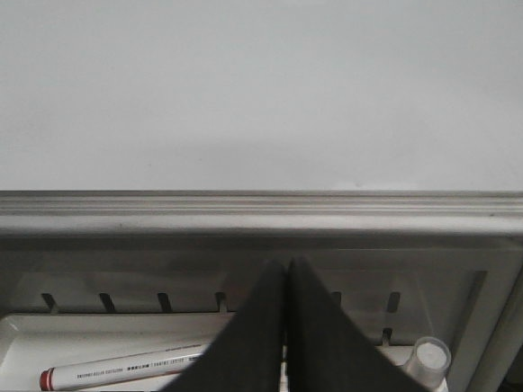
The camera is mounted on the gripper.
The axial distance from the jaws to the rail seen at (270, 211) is 3.1 in.
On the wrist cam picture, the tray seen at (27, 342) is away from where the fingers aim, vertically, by 6.1 in down.
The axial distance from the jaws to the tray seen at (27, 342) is 6.2 in.
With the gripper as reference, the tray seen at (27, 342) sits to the left.
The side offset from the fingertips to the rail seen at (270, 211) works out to 0.4 in to the left.
